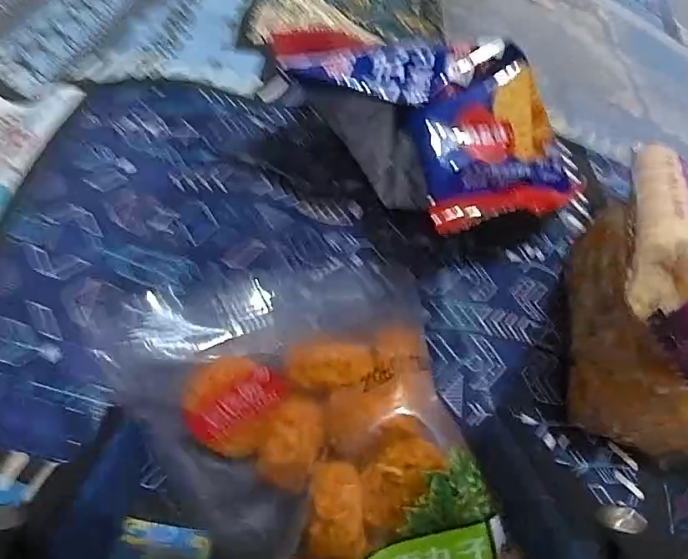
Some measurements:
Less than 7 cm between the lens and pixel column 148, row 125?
no

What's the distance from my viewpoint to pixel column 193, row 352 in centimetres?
12.1

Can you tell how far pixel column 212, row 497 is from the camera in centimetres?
10.0

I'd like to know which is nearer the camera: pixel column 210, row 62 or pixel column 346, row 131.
pixel column 346, row 131

